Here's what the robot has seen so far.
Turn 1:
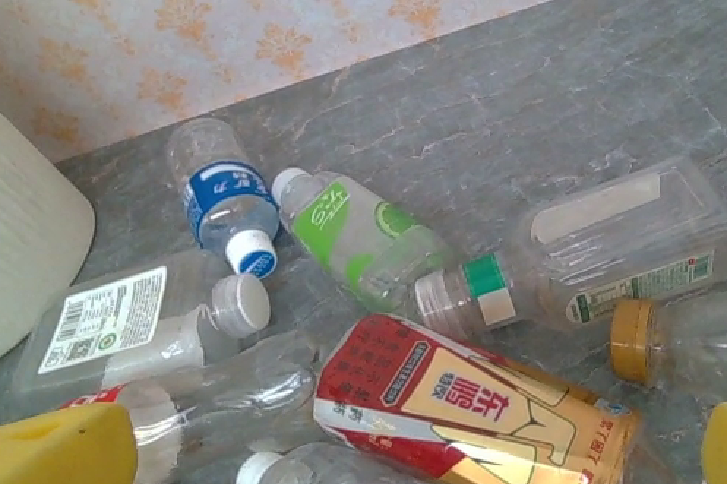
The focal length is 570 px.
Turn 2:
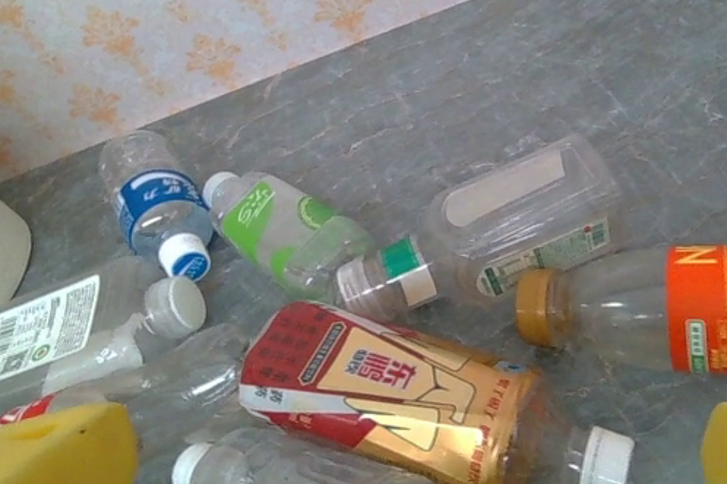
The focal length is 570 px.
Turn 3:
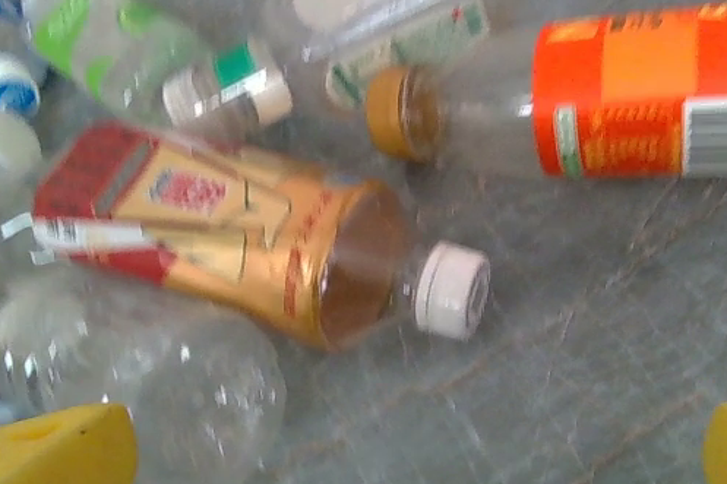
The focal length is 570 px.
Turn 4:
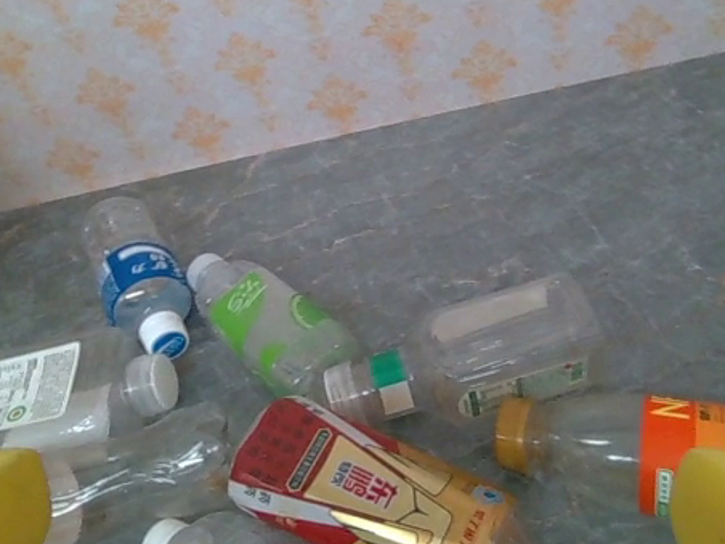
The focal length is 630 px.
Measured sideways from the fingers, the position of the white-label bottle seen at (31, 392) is 22.0 centimeters to the left.
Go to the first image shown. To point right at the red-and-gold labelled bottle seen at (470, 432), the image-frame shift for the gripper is down.
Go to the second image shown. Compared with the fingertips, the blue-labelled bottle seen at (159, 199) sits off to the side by 18.5 centimeters to the left.
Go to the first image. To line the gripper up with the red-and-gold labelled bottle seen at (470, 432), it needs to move 2.2 centimeters to the right.
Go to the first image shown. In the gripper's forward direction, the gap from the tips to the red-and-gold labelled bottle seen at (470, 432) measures 10.4 centimeters.
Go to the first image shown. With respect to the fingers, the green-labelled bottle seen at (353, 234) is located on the left.
